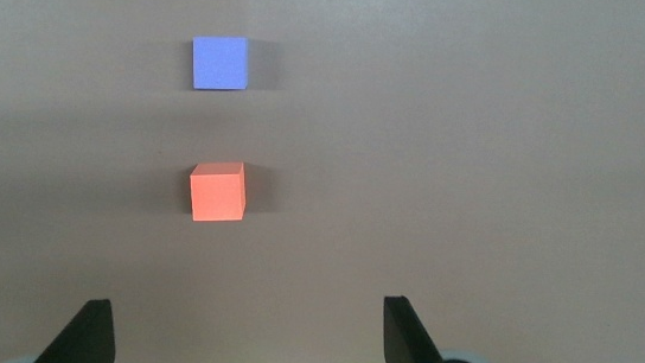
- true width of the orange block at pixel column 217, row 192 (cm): 6.9
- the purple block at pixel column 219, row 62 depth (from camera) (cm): 53.4
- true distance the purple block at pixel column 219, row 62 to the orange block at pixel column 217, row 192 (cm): 16.0
